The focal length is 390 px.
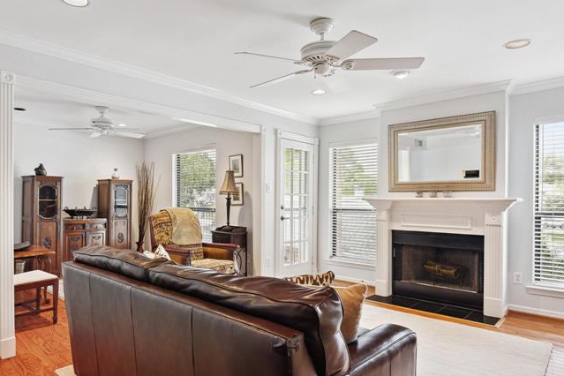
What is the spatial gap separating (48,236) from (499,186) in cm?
599

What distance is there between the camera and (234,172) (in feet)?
18.8

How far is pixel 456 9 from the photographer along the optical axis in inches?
108

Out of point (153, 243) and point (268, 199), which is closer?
point (268, 199)

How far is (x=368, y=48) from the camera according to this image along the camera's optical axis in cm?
344

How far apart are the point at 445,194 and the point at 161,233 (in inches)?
133

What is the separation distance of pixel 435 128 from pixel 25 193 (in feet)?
19.1

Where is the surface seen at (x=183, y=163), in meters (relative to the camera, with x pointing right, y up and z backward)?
(-1.82, 0.43, -6.99)

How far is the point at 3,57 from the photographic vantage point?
110 inches

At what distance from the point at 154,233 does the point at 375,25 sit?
10.8 feet

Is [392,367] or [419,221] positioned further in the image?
[419,221]

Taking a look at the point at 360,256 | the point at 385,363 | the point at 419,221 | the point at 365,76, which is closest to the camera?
the point at 385,363

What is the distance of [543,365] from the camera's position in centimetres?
310

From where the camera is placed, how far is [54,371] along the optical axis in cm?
258

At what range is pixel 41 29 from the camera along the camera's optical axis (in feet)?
9.17

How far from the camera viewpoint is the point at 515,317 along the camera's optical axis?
439 cm

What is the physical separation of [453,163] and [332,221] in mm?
2040

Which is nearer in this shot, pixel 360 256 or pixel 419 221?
pixel 419 221

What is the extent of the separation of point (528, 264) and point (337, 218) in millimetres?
2481

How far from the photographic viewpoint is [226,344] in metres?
1.32

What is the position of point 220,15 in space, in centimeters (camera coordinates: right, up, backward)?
(-43, 117, -270)

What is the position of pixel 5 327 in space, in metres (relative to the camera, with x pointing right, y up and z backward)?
(-2.11, -1.07, -2.75)

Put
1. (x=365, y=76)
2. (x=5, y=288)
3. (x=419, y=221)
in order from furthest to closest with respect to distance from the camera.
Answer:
(x=419, y=221), (x=365, y=76), (x=5, y=288)
